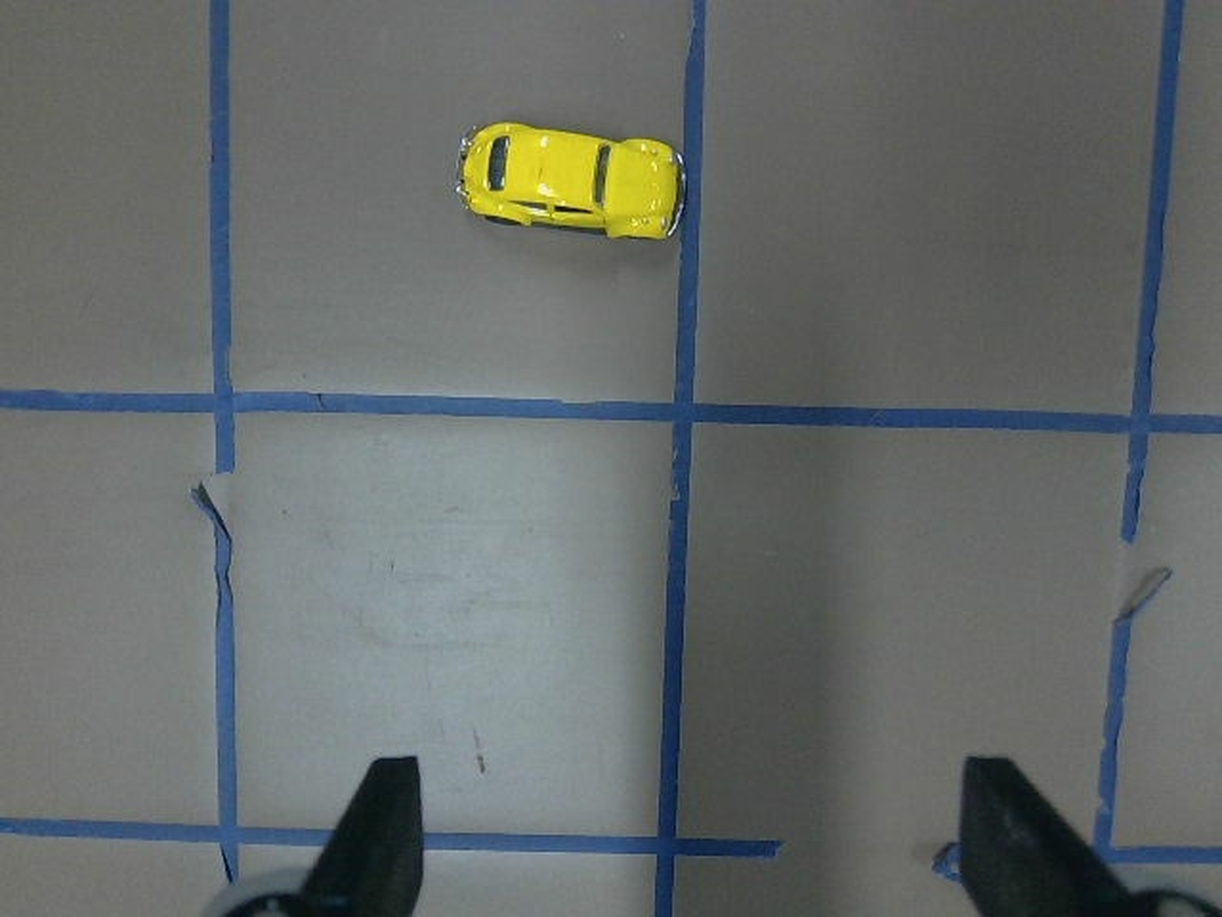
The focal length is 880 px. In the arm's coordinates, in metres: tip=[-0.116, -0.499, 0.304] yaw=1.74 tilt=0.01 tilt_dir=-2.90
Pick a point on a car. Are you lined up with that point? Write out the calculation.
Car: pixel (527, 176)
Spot straight below the gripper: (640, 515)
Offset right in the picture ≈ -0.054 m
Offset up in the picture ≈ 0.170 m
Picture right, in the arm's axes = (cos(yaw), sin(yaw)) = (cos(1.74), sin(1.74)) = (-0.168, 0.986)
Picture up, in the arm's axes = (-sin(yaw), cos(yaw)) = (-0.986, -0.168)
Move = offset right × picture right + offset up × picture up = -0.054 × (-0.168, 0.986) + 0.170 × (-0.986, -0.168) = (-0.159, -0.082) m
Goal = tip + move = (-0.116, -0.499) + (-0.159, -0.082) = (-0.275, -0.581) m
Distance to move = √((-0.159)² + (-0.082)²) = 0.179 m
Lined up (within 0.02 m)? 0.179 ≥ 0.02, so no
